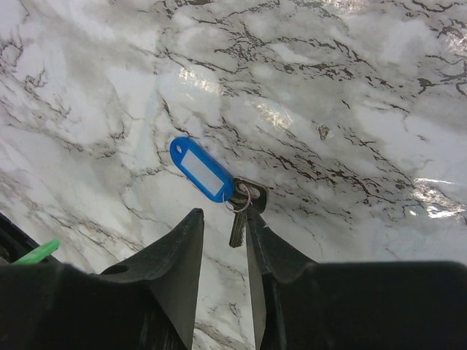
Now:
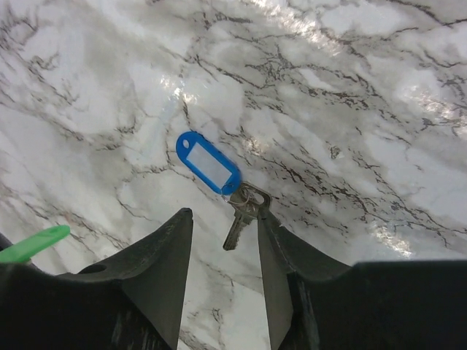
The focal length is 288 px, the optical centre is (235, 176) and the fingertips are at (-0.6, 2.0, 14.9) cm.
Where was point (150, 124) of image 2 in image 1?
[137, 127]
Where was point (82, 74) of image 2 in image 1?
[68, 86]
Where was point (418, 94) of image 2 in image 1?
[409, 51]
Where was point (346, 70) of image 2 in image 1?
[322, 37]
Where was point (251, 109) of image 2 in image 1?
[228, 97]
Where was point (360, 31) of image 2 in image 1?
out of view
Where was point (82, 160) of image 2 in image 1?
[87, 169]
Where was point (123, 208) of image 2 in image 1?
[131, 212]
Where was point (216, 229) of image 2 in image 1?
[217, 225]
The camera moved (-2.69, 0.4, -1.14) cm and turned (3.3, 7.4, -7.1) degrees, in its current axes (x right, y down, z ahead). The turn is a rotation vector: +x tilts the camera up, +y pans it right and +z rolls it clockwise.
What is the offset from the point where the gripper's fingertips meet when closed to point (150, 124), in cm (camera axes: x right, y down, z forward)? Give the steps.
In image 1: (137, 127)
Lens distortion: small
With the camera's turn undone = (137, 127) rotated by (-3.3, -7.4, 7.1) degrees = (101, 127)
Parallax in x = 101 - 150 = -49 px
Pixels from centre = 101 - 235 = -134 px
Depth = (focal length * move right - pixels from centre * move ahead) / parallax = (288 * (-2.69) - (-134) * (-1.14)) / (-49) = (-774.72 - 152.76) / (-49) = -927.48 / (-49) = 18.9 cm
Right of the camera = (x - centre x) * depth / focal length = (150 - 235) * 18.9 / 288 = -5.6 cm
Down from the camera = (y - centre y) * depth / focal length = (124 - 176) * 18.9 / 288 = -3.4 cm
From the fingertips = (right, down, depth) - fingertips = (-5.6, -3.4, 18.9) - (-0.6, 2.0, 14.9) = (-5.0, -5.4, 4.0) cm
Between the fingers? no
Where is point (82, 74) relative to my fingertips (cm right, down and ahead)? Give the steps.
In image 1: (68, 86)
Lens distortion: small
With the camera's turn undone = (68, 86) rotated by (-3.3, -7.4, 7.1) degrees = (31, 73)
Parallax in x = 31 - 82 = -51 px
Pixels from centre = 31 - 235 = -204 px
Depth = (focal length * move right - pixels from centre * move ahead) / parallax = (288 * (-2.69) - (-204) * (-1.14)) / (-51) = (-774.72 - 232.56) / (-51) = -1007.28 / (-51) = 19.8 cm
Right of the camera ~ -10.7 cm
Down from the camera ~ -7.1 cm
From the fingertips = (right, down, depth) - fingertips = (-10.7, -7.1, 19.8) - (-0.6, 2.0, 14.9) = (-10.1, -9.1, 4.9) cm
Between the fingers? no
